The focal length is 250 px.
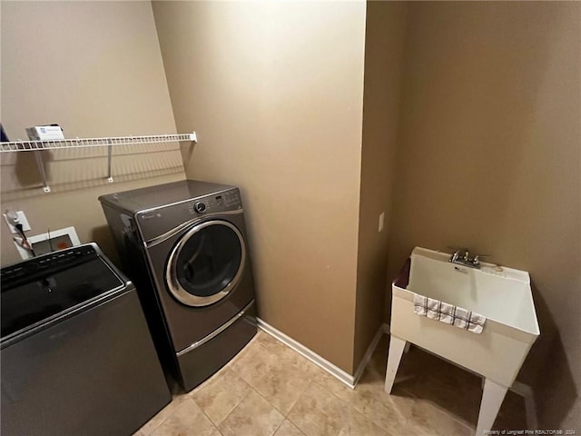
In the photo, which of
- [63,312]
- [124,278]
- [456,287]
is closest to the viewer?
[63,312]

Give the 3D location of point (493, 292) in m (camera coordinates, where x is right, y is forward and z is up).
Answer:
(1.02, 1.25, -0.37)

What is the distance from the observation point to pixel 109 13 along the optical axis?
1.46 meters

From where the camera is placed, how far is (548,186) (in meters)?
1.06

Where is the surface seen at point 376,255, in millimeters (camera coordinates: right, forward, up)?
(488, 1418, -214)

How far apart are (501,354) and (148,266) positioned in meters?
1.54

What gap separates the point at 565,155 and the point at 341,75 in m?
0.96

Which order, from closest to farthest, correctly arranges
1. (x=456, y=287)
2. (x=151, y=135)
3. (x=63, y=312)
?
(x=63, y=312) < (x=456, y=287) < (x=151, y=135)

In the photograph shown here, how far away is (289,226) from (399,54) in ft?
3.28

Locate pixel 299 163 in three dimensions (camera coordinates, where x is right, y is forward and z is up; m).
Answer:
(0.04, 1.22, 0.27)

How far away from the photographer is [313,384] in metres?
1.50

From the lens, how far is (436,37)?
114 cm

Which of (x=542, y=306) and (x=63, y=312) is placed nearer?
(x=63, y=312)

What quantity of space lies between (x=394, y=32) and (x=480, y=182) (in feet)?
2.63

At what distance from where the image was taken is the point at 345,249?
119 cm

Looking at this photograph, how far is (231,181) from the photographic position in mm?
1607

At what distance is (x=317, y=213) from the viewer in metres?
1.24

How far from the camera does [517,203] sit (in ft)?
3.77

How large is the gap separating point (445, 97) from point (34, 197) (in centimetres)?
220

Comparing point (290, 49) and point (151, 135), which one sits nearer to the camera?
point (290, 49)

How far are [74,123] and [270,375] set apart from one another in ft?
6.28

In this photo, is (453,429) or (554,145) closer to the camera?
(554,145)

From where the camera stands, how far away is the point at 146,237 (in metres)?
1.11
